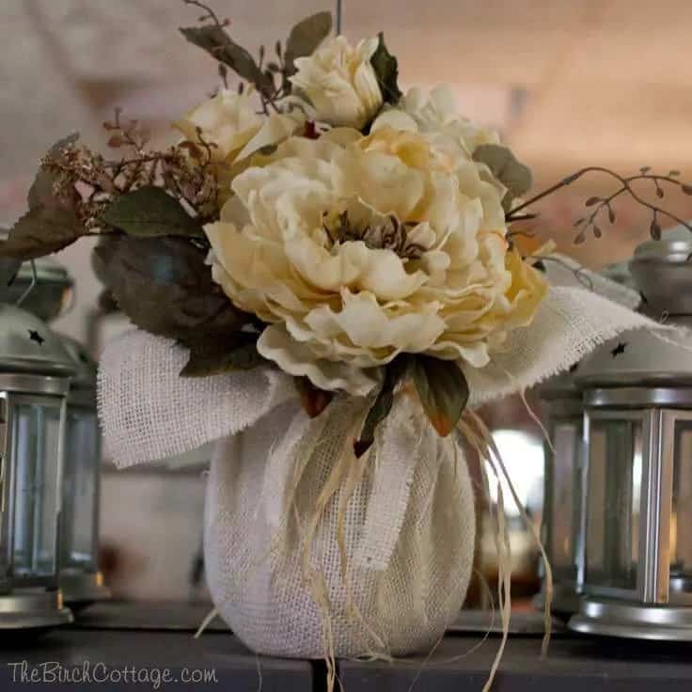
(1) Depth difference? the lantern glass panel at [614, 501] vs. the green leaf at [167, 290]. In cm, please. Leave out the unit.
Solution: 12.4
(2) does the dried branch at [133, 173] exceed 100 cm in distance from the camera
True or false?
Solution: false
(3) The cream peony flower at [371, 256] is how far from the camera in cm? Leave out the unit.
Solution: 77.0
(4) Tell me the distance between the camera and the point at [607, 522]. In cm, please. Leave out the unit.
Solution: 94.6
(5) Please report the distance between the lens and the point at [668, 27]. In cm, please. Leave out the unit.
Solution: 111.5
